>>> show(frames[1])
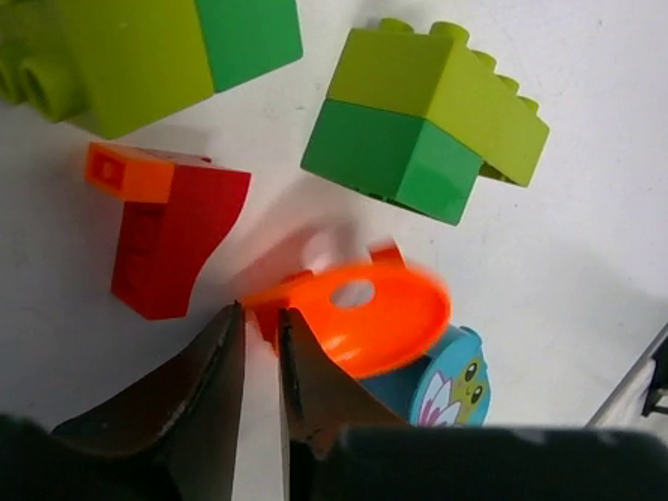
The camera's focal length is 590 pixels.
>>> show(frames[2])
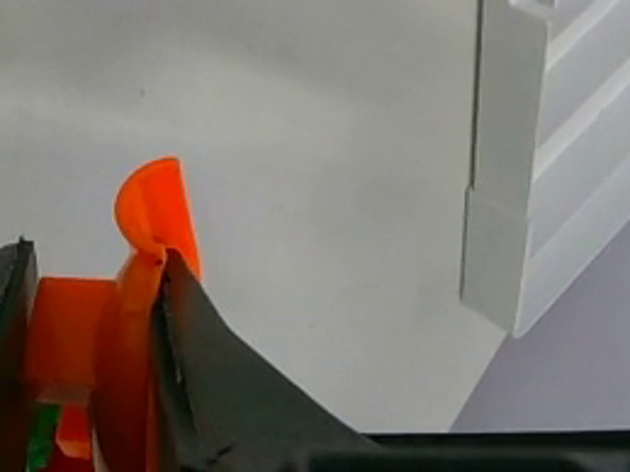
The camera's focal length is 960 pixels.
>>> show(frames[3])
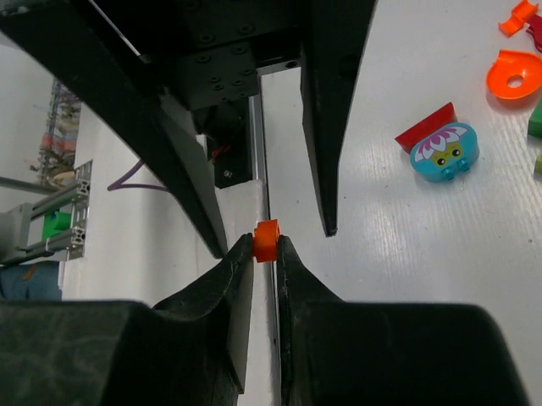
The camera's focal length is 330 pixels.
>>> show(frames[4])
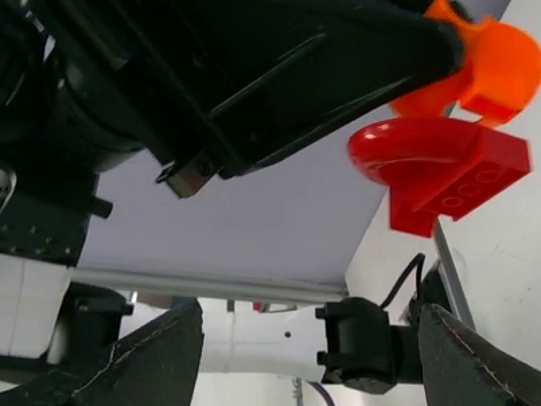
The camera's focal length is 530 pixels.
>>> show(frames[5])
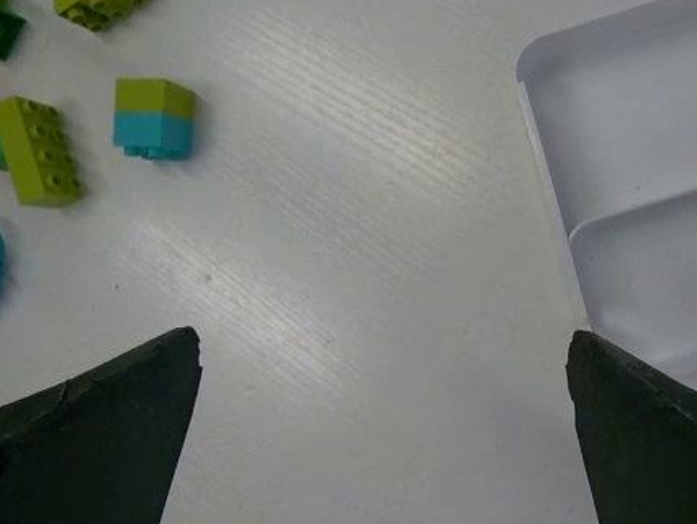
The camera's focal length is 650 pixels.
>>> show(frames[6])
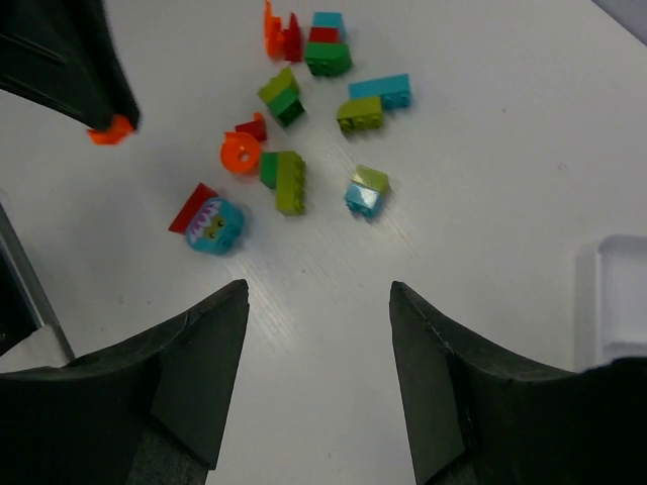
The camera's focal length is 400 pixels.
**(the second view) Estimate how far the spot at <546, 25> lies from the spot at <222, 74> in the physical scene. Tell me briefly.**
0.185 meters or so.

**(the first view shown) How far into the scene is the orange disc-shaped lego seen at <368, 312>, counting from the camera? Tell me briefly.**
The depth is 0.164 meters.

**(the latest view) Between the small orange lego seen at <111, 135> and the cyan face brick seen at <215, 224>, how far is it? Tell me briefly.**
Roughly 0.209 meters.

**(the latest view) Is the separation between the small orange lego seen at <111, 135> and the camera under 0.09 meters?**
No.

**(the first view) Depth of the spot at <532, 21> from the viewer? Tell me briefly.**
Its depth is about 0.214 meters.

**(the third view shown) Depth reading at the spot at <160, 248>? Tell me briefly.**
The depth is 0.601 meters.

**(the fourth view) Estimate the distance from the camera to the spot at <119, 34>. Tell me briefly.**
That's 0.167 meters.

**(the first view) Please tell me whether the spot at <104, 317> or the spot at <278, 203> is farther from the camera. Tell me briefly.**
Looks like the spot at <278, 203>.

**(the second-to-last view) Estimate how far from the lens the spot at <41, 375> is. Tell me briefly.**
About 0.432 meters.

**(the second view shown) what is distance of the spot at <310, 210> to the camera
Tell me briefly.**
0.476 meters.

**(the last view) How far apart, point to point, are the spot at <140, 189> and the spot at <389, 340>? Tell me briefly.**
Roughly 0.346 meters in a straight line.

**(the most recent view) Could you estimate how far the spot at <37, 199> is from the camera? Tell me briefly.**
Depth: 0.514 meters.

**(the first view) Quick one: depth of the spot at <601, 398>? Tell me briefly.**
0.486 meters.

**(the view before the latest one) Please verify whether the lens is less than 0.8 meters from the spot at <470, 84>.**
Yes.

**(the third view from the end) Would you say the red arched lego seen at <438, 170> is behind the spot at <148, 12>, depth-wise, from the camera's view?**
No.

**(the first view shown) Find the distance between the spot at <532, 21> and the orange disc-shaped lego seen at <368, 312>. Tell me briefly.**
0.126 meters or so.

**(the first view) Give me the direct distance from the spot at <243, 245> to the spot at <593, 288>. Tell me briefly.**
Just about 0.290 meters.

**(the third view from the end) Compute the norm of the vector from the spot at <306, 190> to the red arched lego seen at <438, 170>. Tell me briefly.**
I'd say 0.646 meters.

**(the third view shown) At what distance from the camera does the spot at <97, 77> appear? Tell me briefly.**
I'd estimate 0.095 meters.

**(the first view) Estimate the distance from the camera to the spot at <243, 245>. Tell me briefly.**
Looks like 0.147 meters.

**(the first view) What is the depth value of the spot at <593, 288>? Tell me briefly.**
It's roughly 0.372 meters from the lens.

